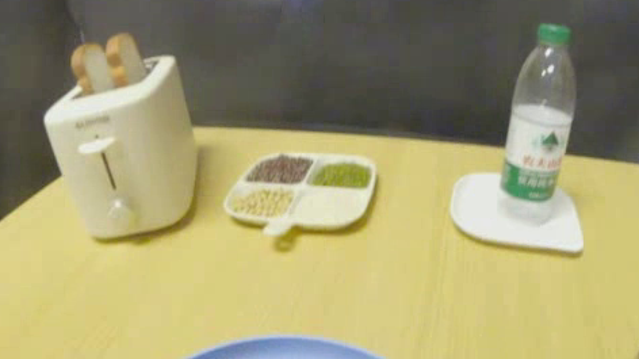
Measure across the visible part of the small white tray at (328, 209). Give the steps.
True size ≈ 17.0 cm
Opposite edges: (226, 194), (372, 194)
Size in the image = 372 - 226 = 146 px
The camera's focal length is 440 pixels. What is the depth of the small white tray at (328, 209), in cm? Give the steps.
Distance = focal length × true size / size in the image = 440 × 17.0 / 146 = 51.2 cm
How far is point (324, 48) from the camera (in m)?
0.65
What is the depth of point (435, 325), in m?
0.34
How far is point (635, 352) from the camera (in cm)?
30.3
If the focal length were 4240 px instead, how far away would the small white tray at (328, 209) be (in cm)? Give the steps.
Distance = focal length × true size / size in the image = 4240 × 17.0 / 146 = 493.7 cm
